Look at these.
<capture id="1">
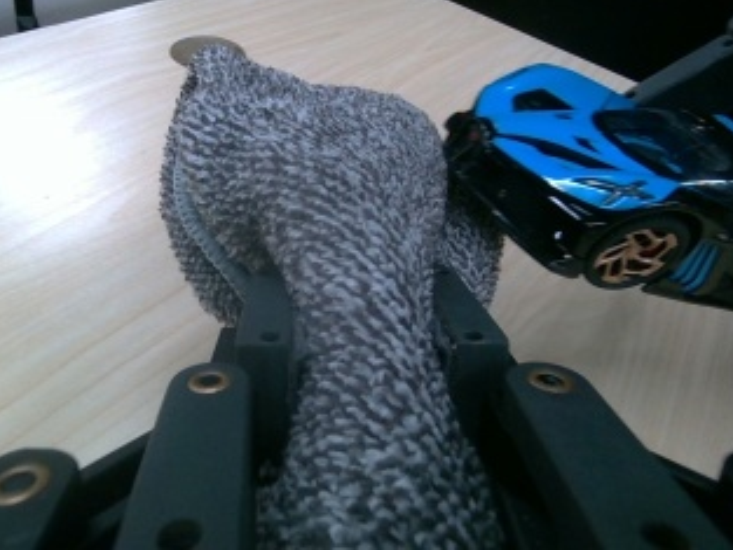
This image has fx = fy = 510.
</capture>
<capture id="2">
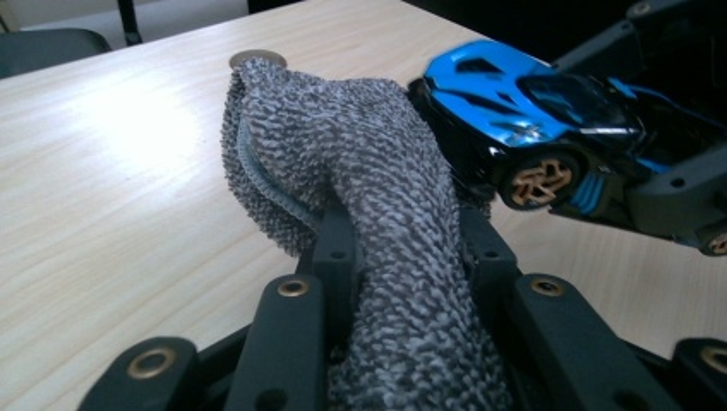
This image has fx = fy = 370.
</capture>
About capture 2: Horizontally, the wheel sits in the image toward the right.
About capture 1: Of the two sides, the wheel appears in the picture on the right.
